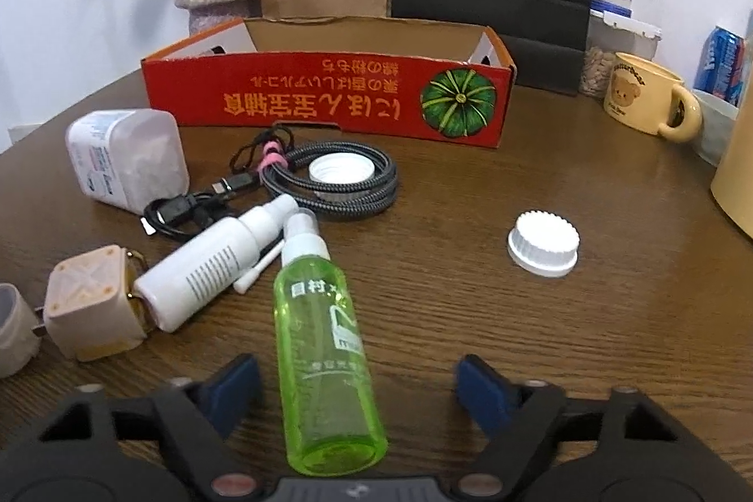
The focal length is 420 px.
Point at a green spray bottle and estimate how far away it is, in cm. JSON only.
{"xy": [327, 352], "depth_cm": 13.7}
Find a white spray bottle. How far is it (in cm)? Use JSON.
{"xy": [214, 264], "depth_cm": 18.3}
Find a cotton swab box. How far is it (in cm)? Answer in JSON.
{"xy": [130, 160], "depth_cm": 21.8}
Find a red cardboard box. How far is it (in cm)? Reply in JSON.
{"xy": [330, 92], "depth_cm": 32.0}
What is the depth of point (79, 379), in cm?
15.6
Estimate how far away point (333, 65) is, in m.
0.30
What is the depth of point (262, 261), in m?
0.21
